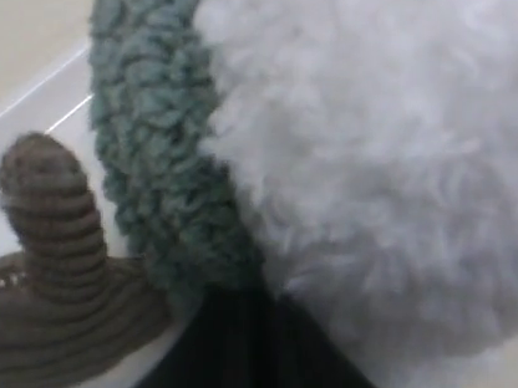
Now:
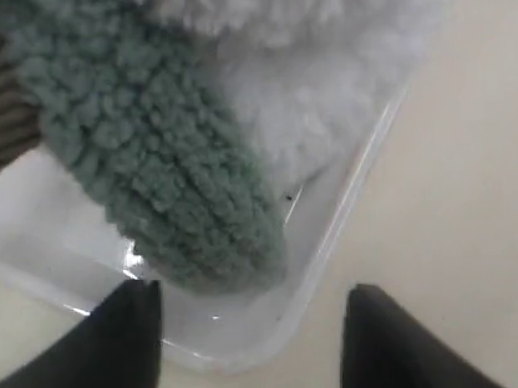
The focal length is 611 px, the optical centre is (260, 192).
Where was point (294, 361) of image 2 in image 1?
out of view
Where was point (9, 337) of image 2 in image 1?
out of view
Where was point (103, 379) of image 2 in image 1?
on the gripper
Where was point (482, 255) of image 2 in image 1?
out of view
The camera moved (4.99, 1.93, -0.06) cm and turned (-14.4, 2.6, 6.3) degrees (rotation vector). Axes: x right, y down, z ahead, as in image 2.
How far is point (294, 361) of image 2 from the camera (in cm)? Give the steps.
Same point in image 1: out of view, so can't triangulate
Depth by eye ~ 23.9 cm
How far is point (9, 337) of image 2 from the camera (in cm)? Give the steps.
Same point in image 1: out of view, so can't triangulate
Depth by eye ~ 23.2 cm
